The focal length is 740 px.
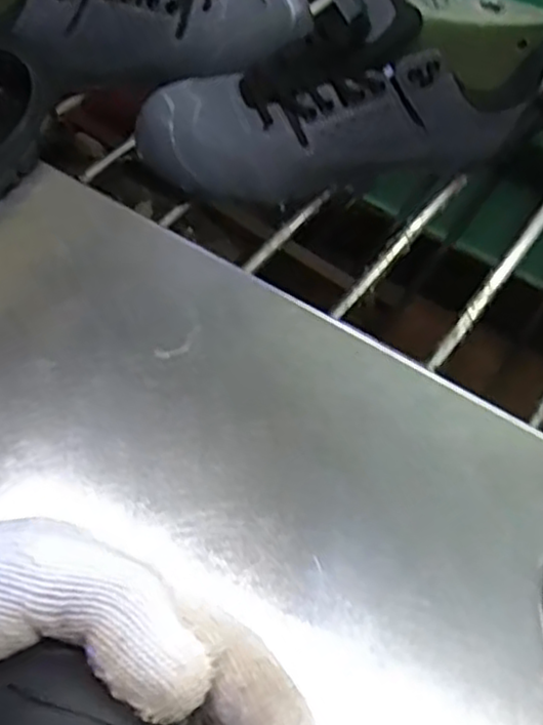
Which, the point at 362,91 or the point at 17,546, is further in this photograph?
the point at 362,91

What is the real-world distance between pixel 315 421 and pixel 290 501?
50 millimetres

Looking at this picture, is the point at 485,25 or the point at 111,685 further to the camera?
the point at 485,25

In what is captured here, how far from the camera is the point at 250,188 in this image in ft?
1.665

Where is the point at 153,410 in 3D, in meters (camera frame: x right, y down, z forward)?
(-0.063, 0.026, 0.396)

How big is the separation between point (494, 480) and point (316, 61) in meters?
0.281

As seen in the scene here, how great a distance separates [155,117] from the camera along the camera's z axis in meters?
0.492

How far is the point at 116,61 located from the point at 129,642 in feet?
1.514

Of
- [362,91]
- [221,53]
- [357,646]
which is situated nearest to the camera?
[357,646]

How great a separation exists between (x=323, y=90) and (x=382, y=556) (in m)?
0.297

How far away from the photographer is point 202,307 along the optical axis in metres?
0.443

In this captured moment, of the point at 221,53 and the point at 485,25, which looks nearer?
the point at 485,25

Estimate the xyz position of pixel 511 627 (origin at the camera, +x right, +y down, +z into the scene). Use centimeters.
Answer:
(11.1, 12.3, 33.8)

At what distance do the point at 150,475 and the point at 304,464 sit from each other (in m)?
0.079

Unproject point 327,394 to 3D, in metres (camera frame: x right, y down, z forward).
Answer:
(0.031, 0.018, 0.411)

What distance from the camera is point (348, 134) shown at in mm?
489

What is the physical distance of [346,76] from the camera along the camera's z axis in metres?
0.469

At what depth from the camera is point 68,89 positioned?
56.5 centimetres

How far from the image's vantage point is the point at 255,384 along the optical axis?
41.4 cm

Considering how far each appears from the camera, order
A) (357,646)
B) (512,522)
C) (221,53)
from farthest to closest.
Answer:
(221,53)
(512,522)
(357,646)

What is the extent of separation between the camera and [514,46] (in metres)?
0.497

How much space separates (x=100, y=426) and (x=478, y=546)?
7.95 inches

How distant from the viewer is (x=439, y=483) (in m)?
0.379
